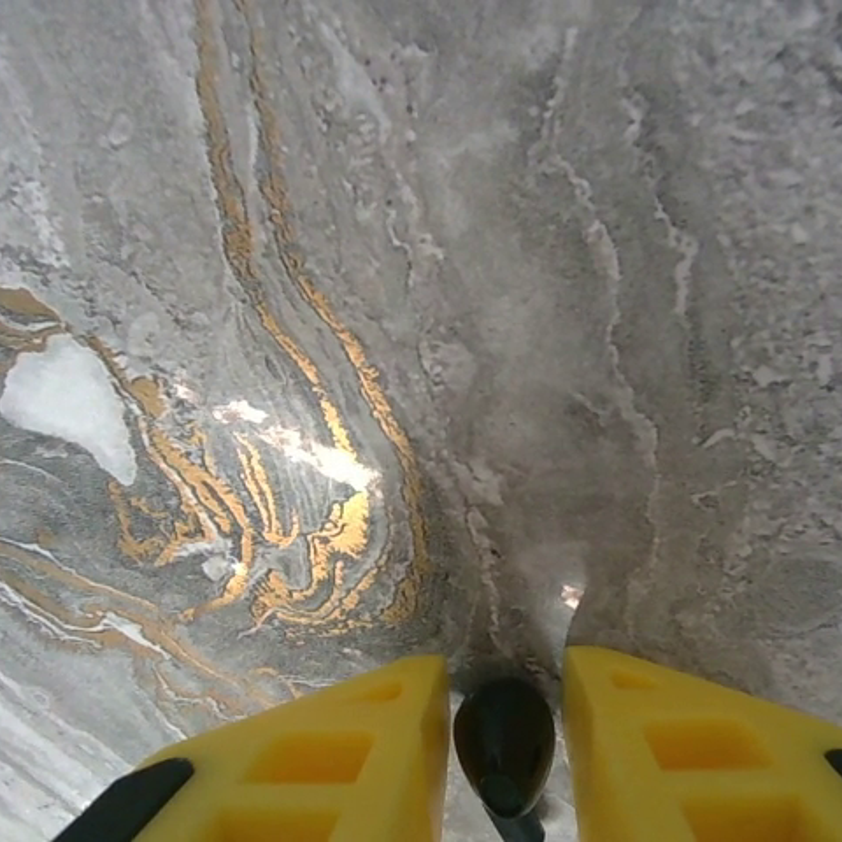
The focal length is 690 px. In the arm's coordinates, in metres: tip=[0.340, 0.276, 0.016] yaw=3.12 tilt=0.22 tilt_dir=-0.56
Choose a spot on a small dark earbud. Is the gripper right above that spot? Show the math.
Small dark earbud: at (502, 746)
Going straight down, the gripper lands at: (506, 681)
Gap right in the picture ≈ 0.001 m
Gap up in the picture ≈ -0.003 m
Picture right, in the arm's axes = (cos(yaw), sin(yaw)) = (cos(3.12), sin(3.12)) = (-1.000, 0.022)
Picture up, in the arm's axes = (-sin(yaw), cos(yaw)) = (-0.022, -1.000)
Move = gap right × picture right + gap up × picture up = 0.001 × (-1.000, 0.022) + (-0.003) × (-0.022, -1.000) = (-0.001, 0.003) m
Target = tip + move = (0.340, 0.276) + (-0.001, 0.003) = (0.339, 0.279) m
Length of the move = √((-0.001)² + 0.003²) = 0.003 m
Lined up (within 0.02 m)? 0.003 < 0.02, so yes
